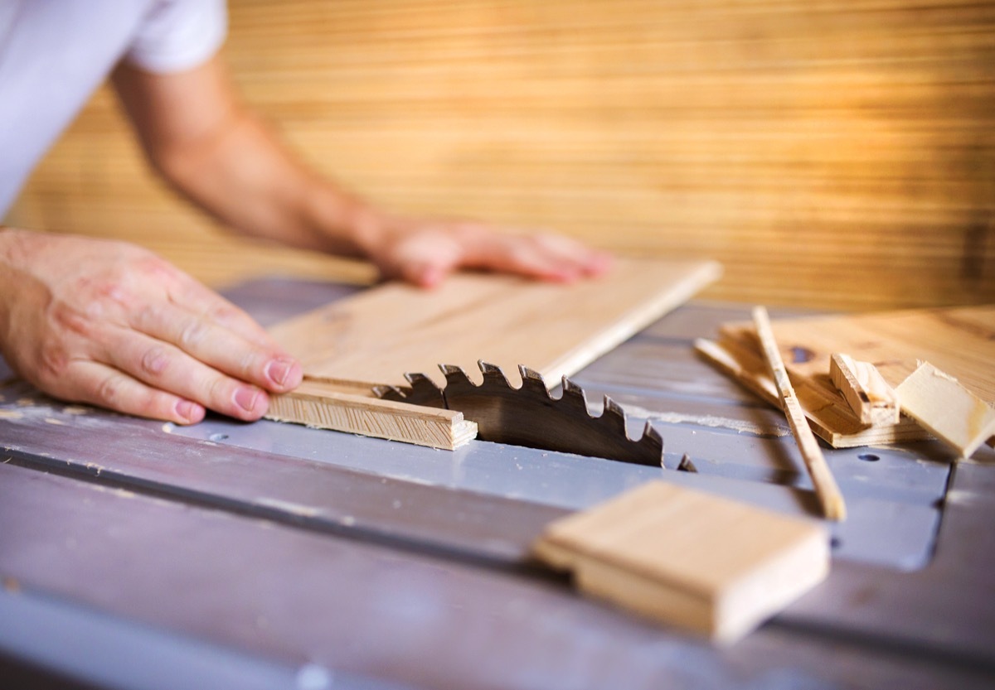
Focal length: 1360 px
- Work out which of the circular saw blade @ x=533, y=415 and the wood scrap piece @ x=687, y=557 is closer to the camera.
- The circular saw blade @ x=533, y=415 and the wood scrap piece @ x=687, y=557 differ in depth, and the closer of them is the wood scrap piece.
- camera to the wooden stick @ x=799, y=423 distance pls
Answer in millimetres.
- The wooden stick @ x=799, y=423 lies at roughly 715 millimetres from the camera.
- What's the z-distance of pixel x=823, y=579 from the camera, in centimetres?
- From where the picture was taken, pixel x=823, y=579 is about 58.7 centimetres away.
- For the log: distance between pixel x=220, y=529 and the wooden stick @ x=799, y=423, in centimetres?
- Pixel x=220, y=529 and the wooden stick @ x=799, y=423 are 30.2 centimetres apart.
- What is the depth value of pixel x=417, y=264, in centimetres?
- From where the picture was taken, pixel x=417, y=264 is about 110.9 centimetres away.
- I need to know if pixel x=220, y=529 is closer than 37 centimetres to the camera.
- no
